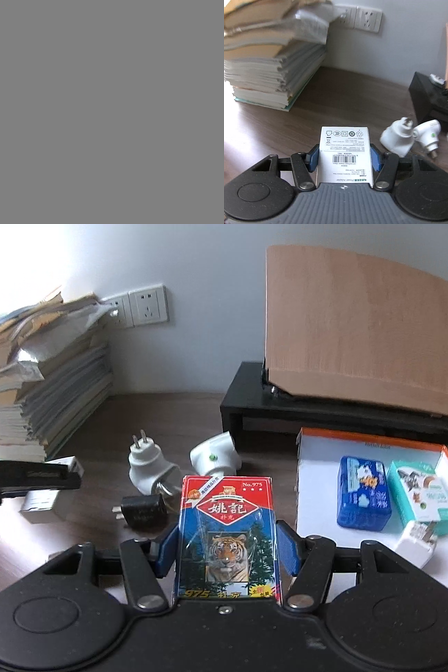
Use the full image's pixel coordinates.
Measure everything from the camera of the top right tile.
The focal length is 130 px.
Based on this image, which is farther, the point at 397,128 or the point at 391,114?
the point at 391,114

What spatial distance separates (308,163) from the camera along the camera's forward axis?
100 millimetres

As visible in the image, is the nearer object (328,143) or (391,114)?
(328,143)

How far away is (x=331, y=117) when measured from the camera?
282mm

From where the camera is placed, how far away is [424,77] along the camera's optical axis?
1.110ft

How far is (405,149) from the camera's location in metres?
0.191

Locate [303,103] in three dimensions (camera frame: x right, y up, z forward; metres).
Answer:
(-0.081, 0.023, 0.312)

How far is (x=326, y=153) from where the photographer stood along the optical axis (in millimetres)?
132

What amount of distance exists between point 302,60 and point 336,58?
0.216 metres

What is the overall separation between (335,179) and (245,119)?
0.875ft

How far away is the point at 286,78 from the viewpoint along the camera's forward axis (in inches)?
8.91

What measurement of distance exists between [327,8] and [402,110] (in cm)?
34.3

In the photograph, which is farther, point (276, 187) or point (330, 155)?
point (330, 155)

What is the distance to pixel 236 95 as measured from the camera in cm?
29.6

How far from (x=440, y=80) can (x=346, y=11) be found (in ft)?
1.266

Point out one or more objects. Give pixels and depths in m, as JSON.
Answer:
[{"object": "white adapter box", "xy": [344, 151], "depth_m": 0.132}, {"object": "wooden desk", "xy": [342, 96], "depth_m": 0.342}]

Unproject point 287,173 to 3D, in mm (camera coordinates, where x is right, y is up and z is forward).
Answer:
(-80, -98, 182)

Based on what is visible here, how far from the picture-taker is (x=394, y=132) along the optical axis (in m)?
0.197
